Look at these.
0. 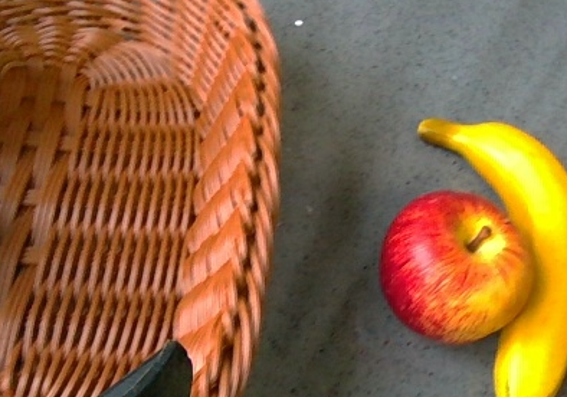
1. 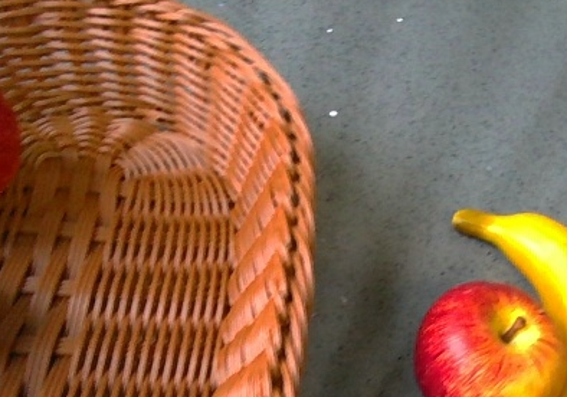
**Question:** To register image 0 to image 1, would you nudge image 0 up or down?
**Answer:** down

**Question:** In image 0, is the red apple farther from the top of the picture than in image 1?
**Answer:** no

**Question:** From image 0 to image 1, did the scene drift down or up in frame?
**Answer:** down

